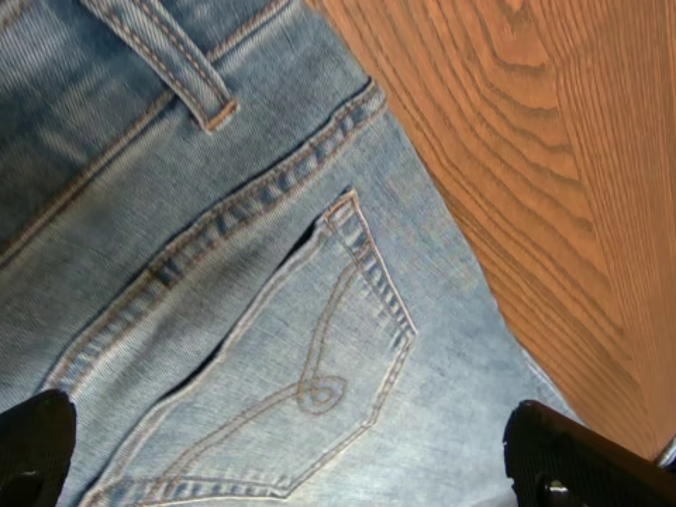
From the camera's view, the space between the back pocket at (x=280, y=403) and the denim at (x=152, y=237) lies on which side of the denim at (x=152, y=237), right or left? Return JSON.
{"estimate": "right"}
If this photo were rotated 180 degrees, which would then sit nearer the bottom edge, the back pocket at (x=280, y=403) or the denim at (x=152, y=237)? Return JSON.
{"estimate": "the denim"}
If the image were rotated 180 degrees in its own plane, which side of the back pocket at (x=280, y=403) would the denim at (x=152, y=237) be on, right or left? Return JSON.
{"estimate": "right"}
